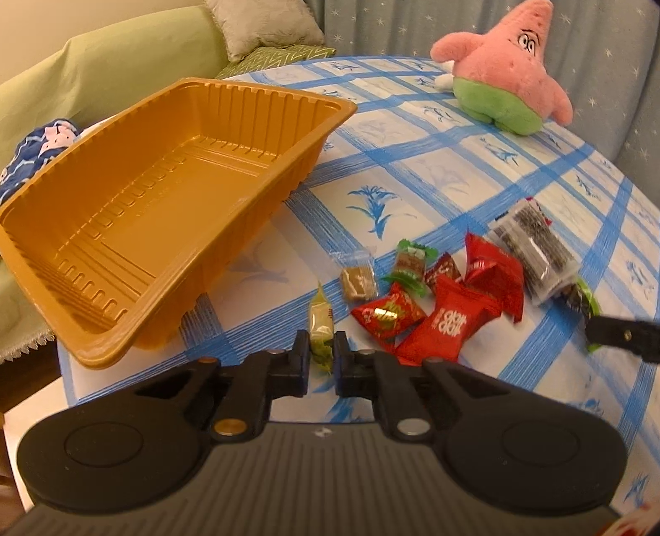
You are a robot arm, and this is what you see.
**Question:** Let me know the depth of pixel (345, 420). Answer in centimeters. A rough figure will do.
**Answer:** 15

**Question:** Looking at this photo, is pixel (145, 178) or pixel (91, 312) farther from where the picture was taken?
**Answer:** pixel (145, 178)

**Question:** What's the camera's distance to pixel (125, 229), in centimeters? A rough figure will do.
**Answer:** 22

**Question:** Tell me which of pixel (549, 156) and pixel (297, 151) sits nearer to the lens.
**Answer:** pixel (297, 151)

